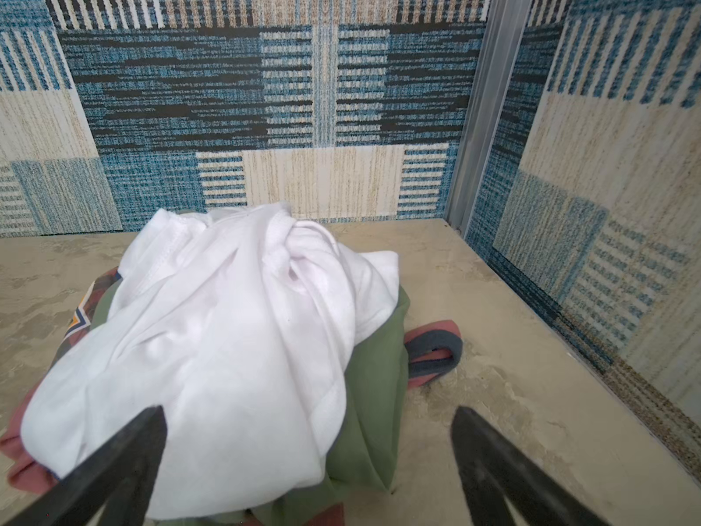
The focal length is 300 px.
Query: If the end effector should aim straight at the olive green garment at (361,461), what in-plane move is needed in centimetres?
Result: The offset is 3.0 cm to the right and 7.7 cm down.
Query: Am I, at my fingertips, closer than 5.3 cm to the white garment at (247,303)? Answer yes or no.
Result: No.
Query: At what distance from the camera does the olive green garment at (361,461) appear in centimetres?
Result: That's 16.1 cm.
